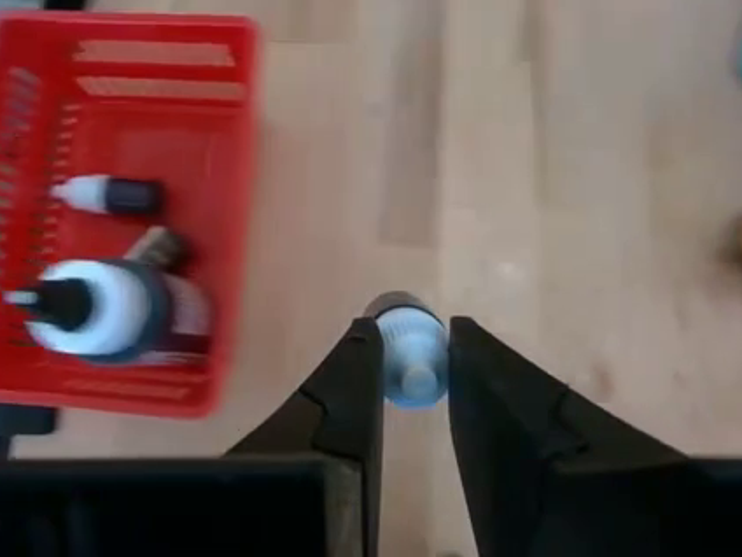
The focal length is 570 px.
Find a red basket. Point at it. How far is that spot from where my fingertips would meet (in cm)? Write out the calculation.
Where the fingertips would meet: at (411, 342), depth: about 10.9 cm
Red basket: at (116, 95), depth: about 27.1 cm
Forward = object depth - fingertip depth = 27.1 - 10.9 = 16.2 cm
Right of the fingertips: about -12.6 cm
Down from the fingertips: about -9.1 cm
Total distance = sqrt(forward^2 + right^2 + down^2) = sqrt(16.2^2 + (-12.6)^2 + (-9.1)^2) = 22.5 cm
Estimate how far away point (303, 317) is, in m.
0.254
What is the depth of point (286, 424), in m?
0.065
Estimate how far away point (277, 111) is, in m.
0.274
